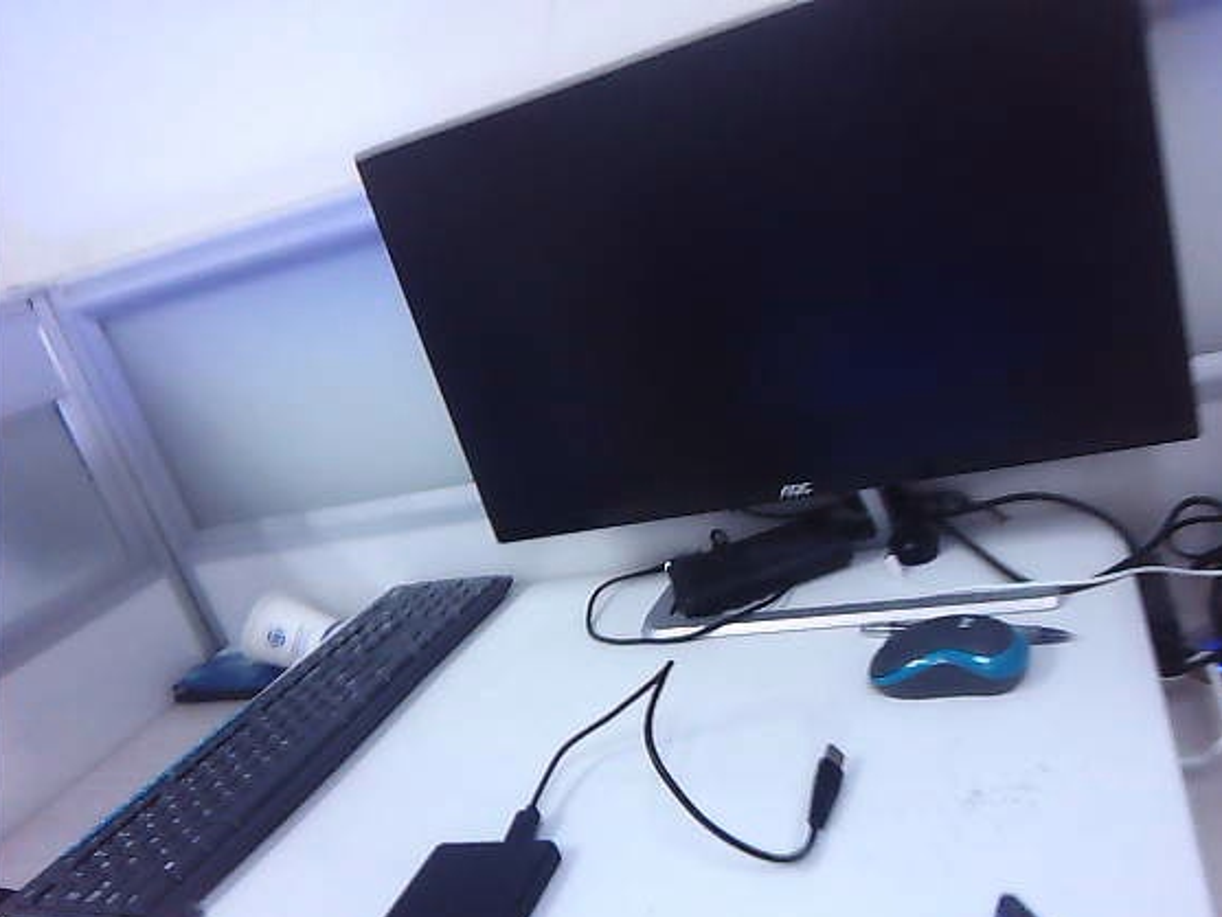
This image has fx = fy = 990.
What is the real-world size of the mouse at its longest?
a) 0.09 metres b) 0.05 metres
a) 0.09 metres
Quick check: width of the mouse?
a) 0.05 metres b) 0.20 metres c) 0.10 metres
a) 0.05 metres
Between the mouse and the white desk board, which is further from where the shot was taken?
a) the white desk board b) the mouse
b) the mouse
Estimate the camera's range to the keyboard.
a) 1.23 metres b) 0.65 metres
b) 0.65 metres
